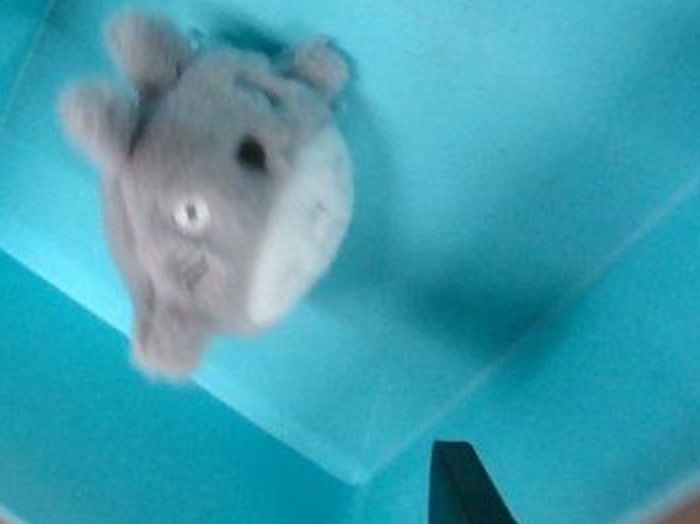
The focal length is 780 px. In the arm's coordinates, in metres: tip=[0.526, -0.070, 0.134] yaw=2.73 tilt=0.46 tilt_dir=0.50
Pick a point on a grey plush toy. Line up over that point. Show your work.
Grey plush toy: at (215, 207)
Going straight down, the gripper lands at: (288, 294)
Gap right in the picture ≈ -0.021 m
Gap up in the picture ≈ 0.028 m
Picture right, in the arm's axes = (cos(yaw), sin(yaw)) = (cos(2.73), sin(2.73)) = (-0.916, 0.400)
Picture up, in the arm's axes = (-sin(yaw), cos(yaw)) = (-0.400, -0.916)
Move = gap right × picture right + gap up × picture up = -0.021 × (-0.916, 0.400) + 0.028 × (-0.400, -0.916) = (0.008, -0.034) m
New position = tip + move = (0.526, -0.070) + (0.008, -0.034) = (0.534, -0.104) m
Length of the move = √(0.008² + (-0.034)²) = 0.035 m
Lined up before moving (within 0.02 m)? 0.035 ≥ 0.02, so no
